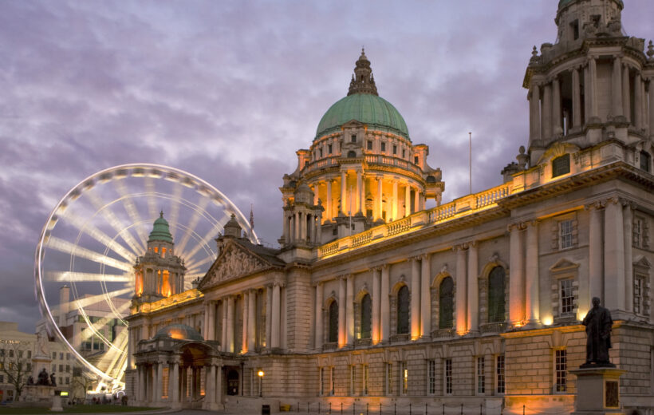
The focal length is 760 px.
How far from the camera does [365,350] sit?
61.0m

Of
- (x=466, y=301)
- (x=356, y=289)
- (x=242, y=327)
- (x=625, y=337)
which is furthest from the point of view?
(x=242, y=327)

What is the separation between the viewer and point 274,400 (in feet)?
214

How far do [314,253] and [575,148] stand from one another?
3201 centimetres

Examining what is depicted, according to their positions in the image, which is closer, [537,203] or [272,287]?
[537,203]

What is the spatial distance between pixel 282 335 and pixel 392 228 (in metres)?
16.5

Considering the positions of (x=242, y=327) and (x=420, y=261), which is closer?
(x=420, y=261)

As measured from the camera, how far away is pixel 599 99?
46.4m

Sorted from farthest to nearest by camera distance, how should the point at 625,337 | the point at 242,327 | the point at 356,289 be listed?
the point at 242,327 → the point at 356,289 → the point at 625,337

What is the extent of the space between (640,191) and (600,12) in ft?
43.1

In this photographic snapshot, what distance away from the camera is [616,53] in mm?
45969

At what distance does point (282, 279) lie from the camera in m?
71.2

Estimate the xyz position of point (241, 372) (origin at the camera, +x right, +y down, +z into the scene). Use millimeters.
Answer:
(-8311, 15965, 73875)

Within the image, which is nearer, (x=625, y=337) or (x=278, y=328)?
(x=625, y=337)

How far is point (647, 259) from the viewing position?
1670 inches

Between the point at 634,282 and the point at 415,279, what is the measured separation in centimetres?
1866

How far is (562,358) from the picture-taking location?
139ft

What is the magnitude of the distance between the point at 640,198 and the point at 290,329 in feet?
118

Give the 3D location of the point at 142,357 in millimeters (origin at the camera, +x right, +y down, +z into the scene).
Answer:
(-18534, 15091, 76500)

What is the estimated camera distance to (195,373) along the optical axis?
3054 inches

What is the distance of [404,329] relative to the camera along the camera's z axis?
5888 cm

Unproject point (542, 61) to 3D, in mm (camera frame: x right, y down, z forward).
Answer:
(14331, -9722, 50625)

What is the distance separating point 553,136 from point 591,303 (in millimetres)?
12031
